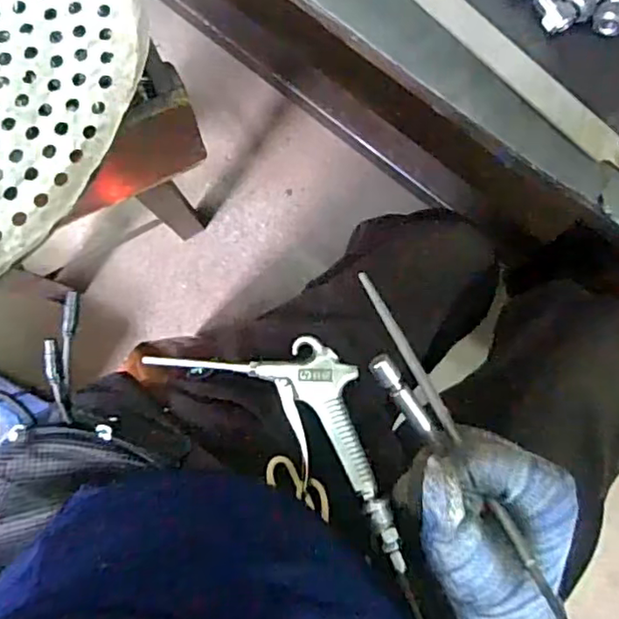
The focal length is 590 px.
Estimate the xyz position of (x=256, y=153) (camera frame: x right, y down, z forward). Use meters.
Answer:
(-0.090, -0.273, 0.989)

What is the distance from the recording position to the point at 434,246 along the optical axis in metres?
0.53

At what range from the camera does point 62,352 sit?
442 mm

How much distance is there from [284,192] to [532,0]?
63.0cm

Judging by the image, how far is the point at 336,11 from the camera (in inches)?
15.96

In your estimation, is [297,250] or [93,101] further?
[297,250]

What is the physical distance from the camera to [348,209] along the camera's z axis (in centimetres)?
97.0

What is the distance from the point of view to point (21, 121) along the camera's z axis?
43.3 cm

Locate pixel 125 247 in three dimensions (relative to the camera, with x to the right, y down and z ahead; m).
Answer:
(-0.292, -0.105, 0.946)

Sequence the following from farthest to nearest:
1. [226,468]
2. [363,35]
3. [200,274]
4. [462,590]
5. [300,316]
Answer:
1. [200,274]
2. [300,316]
3. [226,468]
4. [363,35]
5. [462,590]

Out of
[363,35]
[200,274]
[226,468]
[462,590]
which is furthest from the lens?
[200,274]

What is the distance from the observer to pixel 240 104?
38.63 inches

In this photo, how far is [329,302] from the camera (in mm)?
523

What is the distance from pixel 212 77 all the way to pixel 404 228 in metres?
0.58

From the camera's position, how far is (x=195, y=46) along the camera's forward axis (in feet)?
3.19

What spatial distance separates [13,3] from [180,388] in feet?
1.09

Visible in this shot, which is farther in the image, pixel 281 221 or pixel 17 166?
pixel 281 221

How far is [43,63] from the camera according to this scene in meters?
0.44

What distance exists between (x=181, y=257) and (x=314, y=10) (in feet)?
2.00

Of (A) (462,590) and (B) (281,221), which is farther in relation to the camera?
(B) (281,221)

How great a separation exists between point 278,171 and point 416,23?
605mm

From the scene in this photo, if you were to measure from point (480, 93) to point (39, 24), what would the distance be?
33.8 cm

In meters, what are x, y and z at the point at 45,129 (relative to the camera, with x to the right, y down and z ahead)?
(-0.196, -0.136, 0.431)
